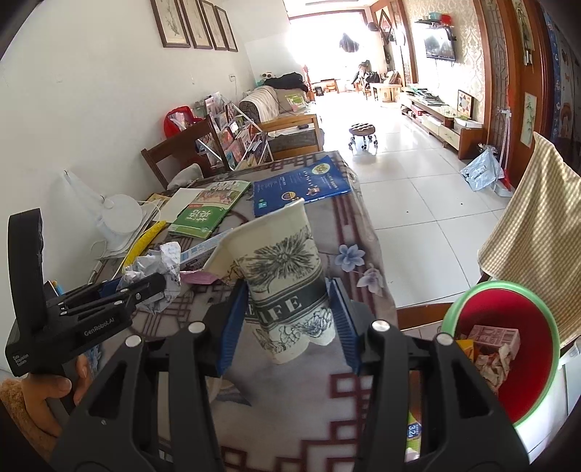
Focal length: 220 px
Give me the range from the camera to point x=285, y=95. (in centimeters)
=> ~297.4 centimeters.
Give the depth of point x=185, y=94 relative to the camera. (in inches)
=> ~50.3 inches.
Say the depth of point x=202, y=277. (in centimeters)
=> ~41.3 centimeters.
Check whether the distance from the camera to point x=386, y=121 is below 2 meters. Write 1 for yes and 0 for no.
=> 0
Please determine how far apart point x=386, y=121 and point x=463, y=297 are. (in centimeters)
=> ~355.4 centimeters.
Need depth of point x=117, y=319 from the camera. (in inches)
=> ~4.3 inches.
